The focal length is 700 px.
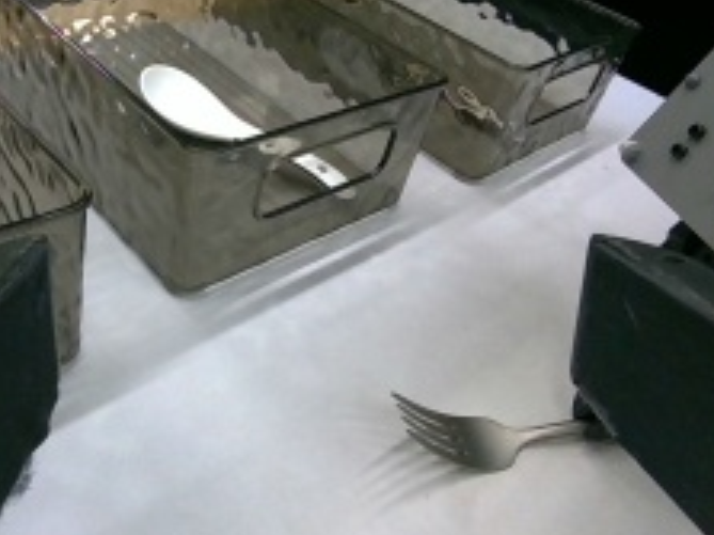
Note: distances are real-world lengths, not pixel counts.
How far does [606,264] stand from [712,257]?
0.183 m

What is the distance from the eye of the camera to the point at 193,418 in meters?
0.251

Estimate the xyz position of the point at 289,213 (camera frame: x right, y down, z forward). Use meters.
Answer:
(-0.031, -0.025, 0.310)

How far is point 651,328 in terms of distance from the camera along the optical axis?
9.0cm

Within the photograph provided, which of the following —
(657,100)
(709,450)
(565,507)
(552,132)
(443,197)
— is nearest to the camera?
(709,450)

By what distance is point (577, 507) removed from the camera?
0.271 m

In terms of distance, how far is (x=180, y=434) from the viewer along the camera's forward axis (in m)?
0.245

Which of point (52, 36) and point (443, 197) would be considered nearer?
point (52, 36)

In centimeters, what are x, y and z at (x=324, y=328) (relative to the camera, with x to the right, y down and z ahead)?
(-1.5, 2.6, 30.3)

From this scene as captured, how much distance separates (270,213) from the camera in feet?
0.985

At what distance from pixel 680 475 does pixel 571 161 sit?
1.338 ft

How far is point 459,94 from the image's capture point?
0.400 m

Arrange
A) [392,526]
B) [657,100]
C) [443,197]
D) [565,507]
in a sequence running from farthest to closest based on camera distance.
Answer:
[657,100]
[443,197]
[565,507]
[392,526]

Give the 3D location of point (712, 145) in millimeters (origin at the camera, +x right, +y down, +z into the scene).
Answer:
(97, -34, 205)

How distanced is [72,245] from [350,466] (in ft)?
0.411

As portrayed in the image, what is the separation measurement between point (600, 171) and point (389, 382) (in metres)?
0.255

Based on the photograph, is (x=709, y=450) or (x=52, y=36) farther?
(x=52, y=36)

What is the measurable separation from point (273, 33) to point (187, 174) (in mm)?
197

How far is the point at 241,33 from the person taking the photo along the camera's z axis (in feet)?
1.429

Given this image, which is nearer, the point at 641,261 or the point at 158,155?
the point at 641,261

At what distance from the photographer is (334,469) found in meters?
0.253

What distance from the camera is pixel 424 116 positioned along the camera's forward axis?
0.339 metres

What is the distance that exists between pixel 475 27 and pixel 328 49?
0.200m
